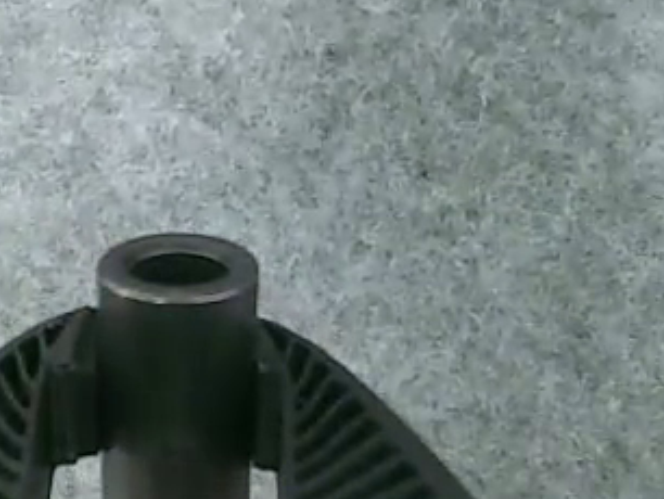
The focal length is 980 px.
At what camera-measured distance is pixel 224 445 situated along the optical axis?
0.409 ft

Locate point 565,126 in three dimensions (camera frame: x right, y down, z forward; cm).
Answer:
(4.8, -2.6, 20.8)

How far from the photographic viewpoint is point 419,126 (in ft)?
0.693

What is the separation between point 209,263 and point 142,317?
0.052 feet

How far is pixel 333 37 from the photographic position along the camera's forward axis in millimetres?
214

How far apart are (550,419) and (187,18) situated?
116 millimetres

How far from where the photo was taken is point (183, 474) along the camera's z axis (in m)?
0.124

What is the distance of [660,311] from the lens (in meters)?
0.204

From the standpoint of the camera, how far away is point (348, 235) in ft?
0.691

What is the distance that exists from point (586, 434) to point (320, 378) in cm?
9.9

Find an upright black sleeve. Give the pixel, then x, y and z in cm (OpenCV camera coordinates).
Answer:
(174, 476), at (-2.0, 2.8, 12.4)

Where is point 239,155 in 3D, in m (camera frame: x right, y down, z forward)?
(-0.020, -0.021, 0.214)

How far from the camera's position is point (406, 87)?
0.212 meters

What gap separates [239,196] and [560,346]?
73 mm

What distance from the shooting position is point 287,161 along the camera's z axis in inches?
8.39

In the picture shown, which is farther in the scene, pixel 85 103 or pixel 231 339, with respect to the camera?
pixel 85 103

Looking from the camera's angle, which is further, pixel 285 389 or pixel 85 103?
pixel 85 103
